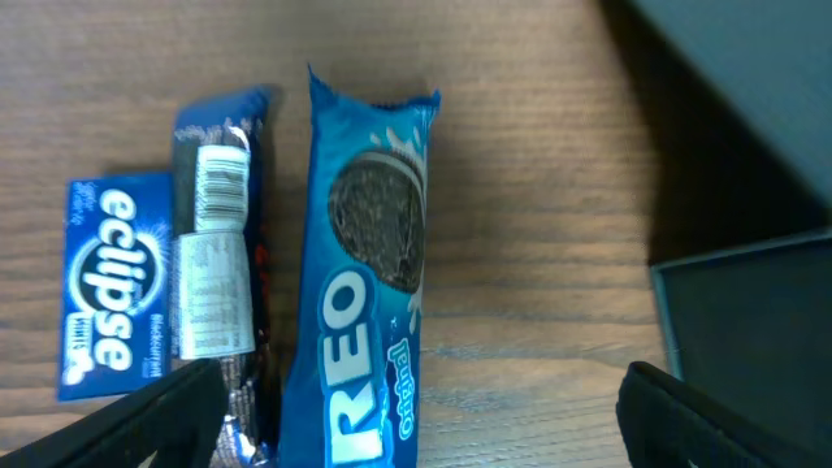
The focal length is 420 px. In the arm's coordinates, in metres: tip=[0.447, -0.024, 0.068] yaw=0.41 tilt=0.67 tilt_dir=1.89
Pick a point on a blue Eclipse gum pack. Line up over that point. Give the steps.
Blue Eclipse gum pack: pixel (117, 222)
Spot straight below the gripper: (407, 368)
Offset right in the picture ≈ -0.102 m
Offset up in the picture ≈ 0.047 m
Picture right, in the arm's axes = (cos(yaw), sin(yaw)) = (cos(0.41), sin(0.41)) = (0.917, 0.399)
Picture up, in the arm's axes = (-sin(yaw), cos(yaw)) = (-0.399, 0.917)
Move = offset right × picture right + offset up × picture up = -0.102 × (0.917, 0.399) + 0.047 × (-0.399, 0.917) = (-0.112, 0.002) m
Goal = tip + move = (0.447, -0.024) + (-0.112, 0.002) = (0.335, -0.022) m
Length of the move = √((-0.112)² + 0.002²) = 0.112 m
Lined up to begin with (within 0.02 m)? 0.112 ≥ 0.02, so no
